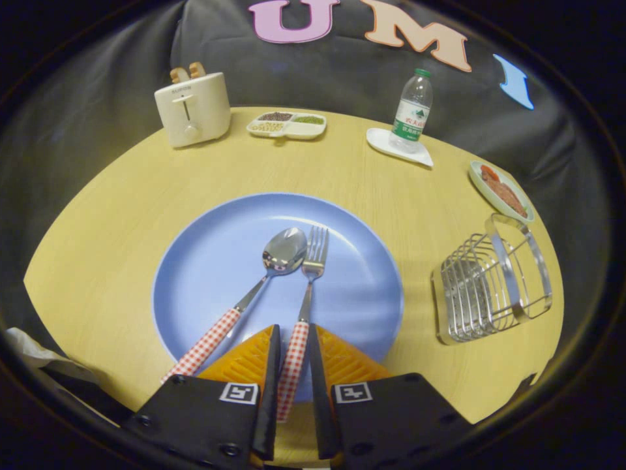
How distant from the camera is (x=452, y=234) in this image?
10.24 inches

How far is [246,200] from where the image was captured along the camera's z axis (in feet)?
0.723

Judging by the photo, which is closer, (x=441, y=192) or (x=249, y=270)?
(x=249, y=270)

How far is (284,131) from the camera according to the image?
0.375 meters

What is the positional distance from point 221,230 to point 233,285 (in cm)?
7.1

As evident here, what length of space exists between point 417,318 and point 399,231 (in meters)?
0.125

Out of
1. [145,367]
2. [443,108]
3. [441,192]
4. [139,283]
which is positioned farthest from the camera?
[443,108]

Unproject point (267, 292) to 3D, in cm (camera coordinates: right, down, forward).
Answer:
(-4.2, 6.1, 18.6)

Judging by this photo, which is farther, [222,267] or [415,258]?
[415,258]

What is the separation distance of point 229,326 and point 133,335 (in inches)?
5.22

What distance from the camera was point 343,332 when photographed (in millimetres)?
165

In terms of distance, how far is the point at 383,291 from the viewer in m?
0.181

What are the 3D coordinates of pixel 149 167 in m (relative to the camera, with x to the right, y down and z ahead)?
(-0.329, -0.165, 0.321)

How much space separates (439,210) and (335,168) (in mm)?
180

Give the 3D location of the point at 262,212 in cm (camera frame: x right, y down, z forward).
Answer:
(-5.6, -2.9, 23.1)

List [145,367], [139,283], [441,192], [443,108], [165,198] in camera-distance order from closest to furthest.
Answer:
[145,367] < [139,283] < [165,198] < [441,192] < [443,108]

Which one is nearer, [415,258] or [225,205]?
[225,205]

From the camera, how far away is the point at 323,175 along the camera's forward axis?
0.313 metres

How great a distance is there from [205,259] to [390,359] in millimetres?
215

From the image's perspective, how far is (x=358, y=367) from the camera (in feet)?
0.275

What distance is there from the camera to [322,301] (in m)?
0.186

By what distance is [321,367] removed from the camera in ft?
0.279

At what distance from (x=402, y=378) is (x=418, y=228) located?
0.239m
